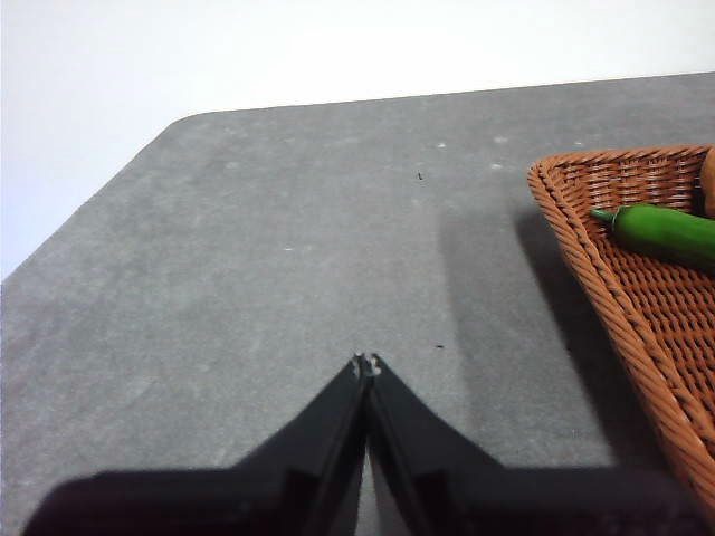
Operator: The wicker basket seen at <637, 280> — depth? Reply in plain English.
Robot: Roughly 32.0 centimeters.
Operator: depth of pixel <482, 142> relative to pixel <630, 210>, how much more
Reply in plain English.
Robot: It's 22.2 centimeters farther away.
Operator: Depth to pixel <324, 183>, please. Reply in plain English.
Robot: Looks like 50.5 centimeters.
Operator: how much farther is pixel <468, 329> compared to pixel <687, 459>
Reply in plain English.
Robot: Pixel <468, 329> is farther by 14.6 centimeters.
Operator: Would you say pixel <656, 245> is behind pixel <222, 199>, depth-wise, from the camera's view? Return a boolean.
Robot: False
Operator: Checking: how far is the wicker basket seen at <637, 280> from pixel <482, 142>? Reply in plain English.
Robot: Roughly 28.5 centimeters.
